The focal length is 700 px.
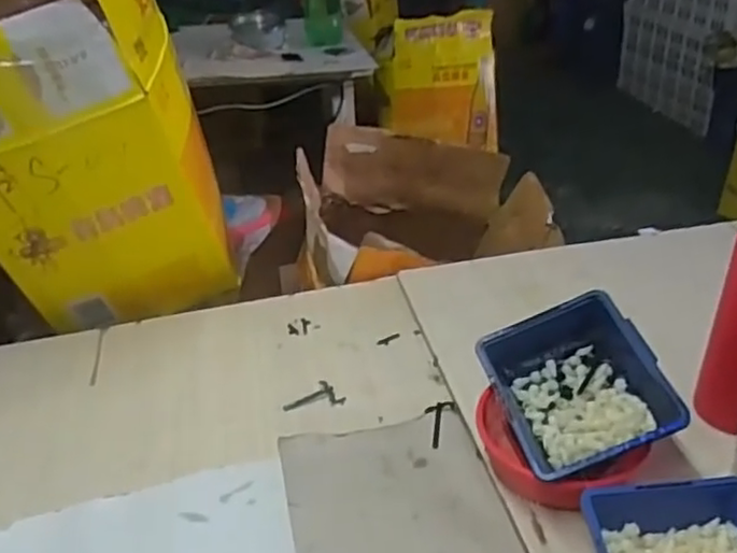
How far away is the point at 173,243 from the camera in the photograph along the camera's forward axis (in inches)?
31.76

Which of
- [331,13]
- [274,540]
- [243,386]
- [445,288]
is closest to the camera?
[274,540]

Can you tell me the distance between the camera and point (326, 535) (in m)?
0.541

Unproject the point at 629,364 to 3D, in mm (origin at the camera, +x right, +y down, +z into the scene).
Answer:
(210, 71, 563)

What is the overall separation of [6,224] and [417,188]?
565mm

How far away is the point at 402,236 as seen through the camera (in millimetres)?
1111

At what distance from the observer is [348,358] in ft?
2.378

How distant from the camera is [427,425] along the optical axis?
0.631 metres

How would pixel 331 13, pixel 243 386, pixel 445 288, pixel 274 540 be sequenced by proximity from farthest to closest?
pixel 331 13, pixel 445 288, pixel 243 386, pixel 274 540

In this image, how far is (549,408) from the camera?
0.578m

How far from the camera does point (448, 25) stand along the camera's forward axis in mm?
1669

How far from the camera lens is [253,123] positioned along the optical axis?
223.6 cm

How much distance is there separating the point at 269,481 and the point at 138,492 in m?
0.114

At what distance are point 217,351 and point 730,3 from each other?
208.2 cm

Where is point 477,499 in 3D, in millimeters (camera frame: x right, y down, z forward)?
(87, 179, 561)

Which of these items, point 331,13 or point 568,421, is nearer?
point 568,421

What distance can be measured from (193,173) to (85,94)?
154 mm

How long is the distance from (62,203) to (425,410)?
1.408 feet

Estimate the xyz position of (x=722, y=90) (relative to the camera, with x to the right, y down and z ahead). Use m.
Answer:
(1.146, -0.601, 2.266)

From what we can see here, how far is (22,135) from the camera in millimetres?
672

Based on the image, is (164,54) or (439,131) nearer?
(164,54)

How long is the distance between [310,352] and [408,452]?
17.6 centimetres

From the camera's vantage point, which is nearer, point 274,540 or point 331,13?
point 274,540
